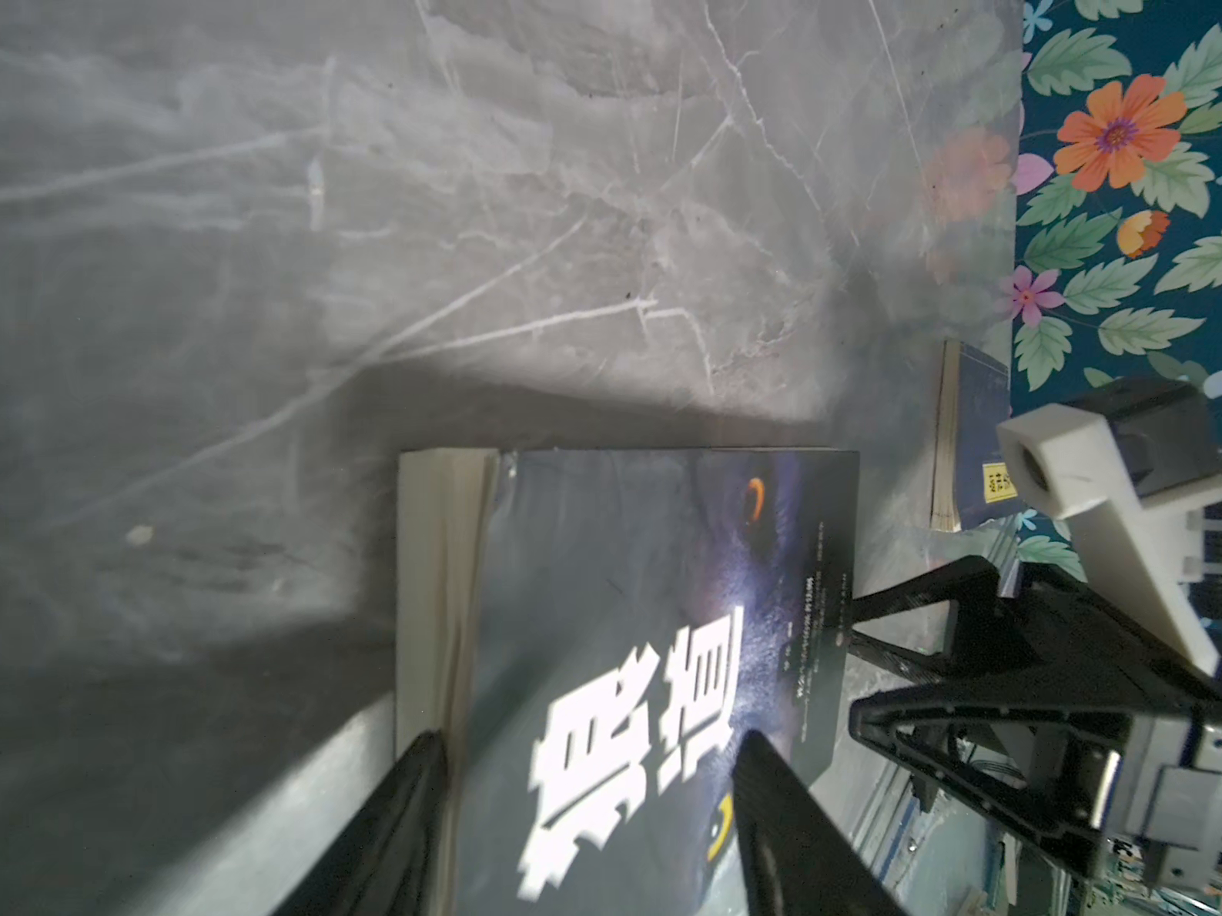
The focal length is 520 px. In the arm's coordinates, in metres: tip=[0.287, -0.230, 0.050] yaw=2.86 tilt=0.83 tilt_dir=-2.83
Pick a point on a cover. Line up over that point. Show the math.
Cover: pixel (668, 566)
Spot straight below the gripper: (536, 730)
Gap right in the image: about 0.043 m
Gap up in the image: about 0.025 m
Image right, in the arm's axes = (cos(yaw), sin(yaw)) = (cos(2.86), sin(2.86)) = (-0.961, 0.278)
Image up, in the arm's axes = (-sin(yaw), cos(yaw)) = (-0.278, -0.961)
Move = gap right * image right + gap up * image up = 0.043 * (-0.961, 0.278) + 0.025 * (-0.278, -0.961) = (-0.048, -0.012) m
Goal = tip + move = (0.287, -0.230) + (-0.048, -0.012) = (0.239, -0.242) m
Length of the move = sqrt((-0.048)^2 + (-0.012)^2) = 0.049 m
Lined up already (within 0.02 m)? 0.049 >= 0.02, so no
